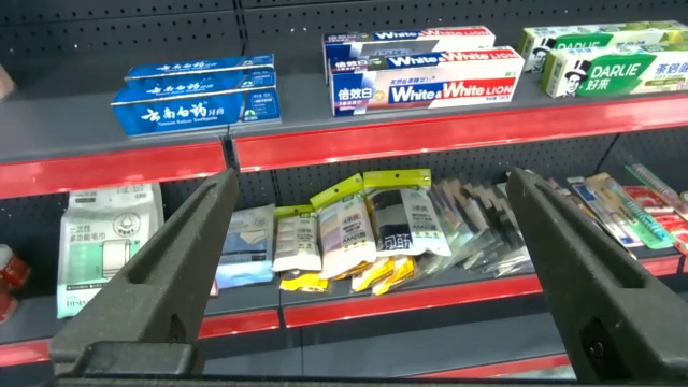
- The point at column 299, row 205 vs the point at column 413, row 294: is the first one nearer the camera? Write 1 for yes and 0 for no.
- 0
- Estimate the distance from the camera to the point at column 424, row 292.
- 27.0 in.
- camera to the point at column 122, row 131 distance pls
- 16.7 in.
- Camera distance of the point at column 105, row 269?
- 27.7 in.
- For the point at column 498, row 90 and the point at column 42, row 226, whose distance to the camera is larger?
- The point at column 42, row 226.
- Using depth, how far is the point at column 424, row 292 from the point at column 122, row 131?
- 22.1 in.
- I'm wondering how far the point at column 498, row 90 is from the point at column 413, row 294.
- 16.3 in.
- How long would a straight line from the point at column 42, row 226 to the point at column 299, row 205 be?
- 22.1 in.
